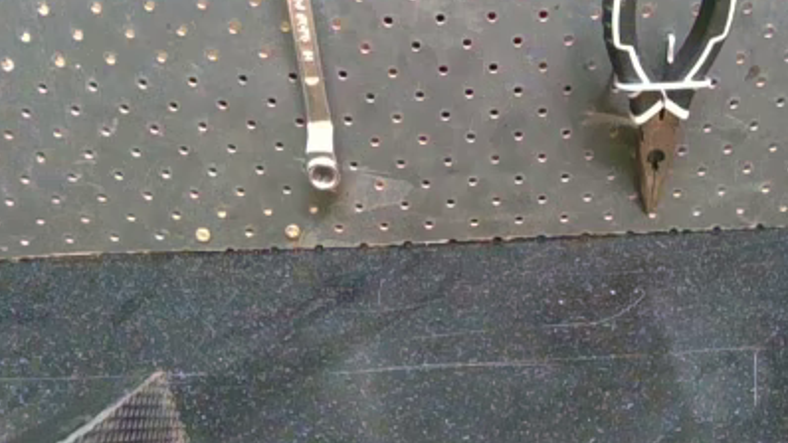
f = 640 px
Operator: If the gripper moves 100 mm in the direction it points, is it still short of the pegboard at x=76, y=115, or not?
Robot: Yes
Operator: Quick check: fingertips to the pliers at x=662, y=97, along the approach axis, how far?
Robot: 225 mm
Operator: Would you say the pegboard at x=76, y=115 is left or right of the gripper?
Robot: Left
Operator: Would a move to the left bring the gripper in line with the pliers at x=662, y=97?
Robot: No
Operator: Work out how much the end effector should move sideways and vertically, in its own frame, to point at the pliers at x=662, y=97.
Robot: Right by 78 mm and down by 32 mm
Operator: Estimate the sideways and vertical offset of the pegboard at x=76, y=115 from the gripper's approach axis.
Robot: Left by 224 mm and down by 51 mm
